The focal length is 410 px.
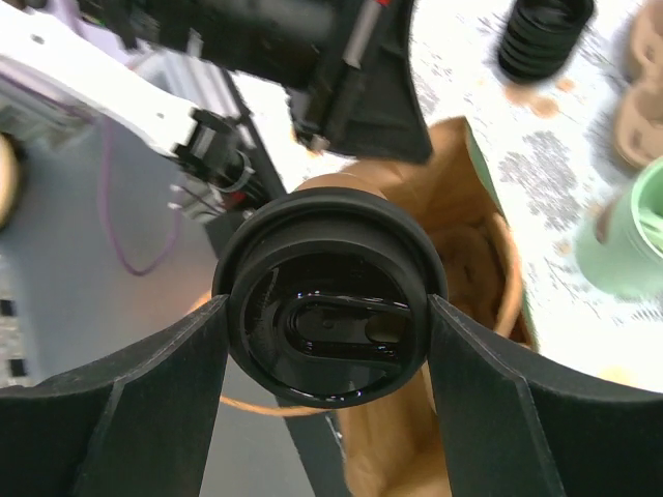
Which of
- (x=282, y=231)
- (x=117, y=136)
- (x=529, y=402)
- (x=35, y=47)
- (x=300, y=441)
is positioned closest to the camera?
(x=529, y=402)

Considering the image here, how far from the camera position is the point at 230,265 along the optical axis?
14.4cm

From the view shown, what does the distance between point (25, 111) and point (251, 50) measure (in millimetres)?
714

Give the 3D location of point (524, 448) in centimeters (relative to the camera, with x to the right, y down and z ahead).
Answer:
(3.4, 3.5, 7.2)

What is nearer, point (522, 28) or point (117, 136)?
point (522, 28)

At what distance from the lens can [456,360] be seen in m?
0.111

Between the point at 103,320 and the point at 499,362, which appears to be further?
the point at 103,320

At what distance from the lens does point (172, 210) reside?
2.093ft

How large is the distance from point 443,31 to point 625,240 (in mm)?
389

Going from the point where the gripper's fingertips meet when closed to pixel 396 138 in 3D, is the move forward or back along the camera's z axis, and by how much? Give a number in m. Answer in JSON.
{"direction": "forward", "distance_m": 0.097}

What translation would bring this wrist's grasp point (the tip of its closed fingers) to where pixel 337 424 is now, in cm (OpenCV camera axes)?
(0.8, 19.3, 35.3)

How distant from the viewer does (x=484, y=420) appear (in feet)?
0.298

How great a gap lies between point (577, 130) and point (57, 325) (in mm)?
811

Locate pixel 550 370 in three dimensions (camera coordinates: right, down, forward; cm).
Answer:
(4.4, 2.3, 8.1)

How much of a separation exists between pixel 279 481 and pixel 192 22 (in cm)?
51.2

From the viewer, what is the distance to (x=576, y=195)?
0.482 m

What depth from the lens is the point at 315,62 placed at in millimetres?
193

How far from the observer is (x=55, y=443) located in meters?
0.055

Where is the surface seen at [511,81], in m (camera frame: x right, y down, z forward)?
(0.236, -0.226, 0.532)

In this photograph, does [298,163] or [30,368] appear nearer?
[298,163]

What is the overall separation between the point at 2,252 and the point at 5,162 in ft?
0.564

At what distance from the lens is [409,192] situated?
0.954 ft

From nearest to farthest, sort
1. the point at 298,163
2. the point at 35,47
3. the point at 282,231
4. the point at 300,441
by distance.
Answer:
the point at 282,231, the point at 35,47, the point at 300,441, the point at 298,163

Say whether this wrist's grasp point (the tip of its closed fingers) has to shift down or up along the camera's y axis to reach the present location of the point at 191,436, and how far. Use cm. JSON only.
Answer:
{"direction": "down", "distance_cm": 2.8}

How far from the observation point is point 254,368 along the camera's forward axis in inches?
5.71

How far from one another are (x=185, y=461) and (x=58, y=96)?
0.789m

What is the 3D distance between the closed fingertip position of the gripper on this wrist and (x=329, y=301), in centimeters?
1.5
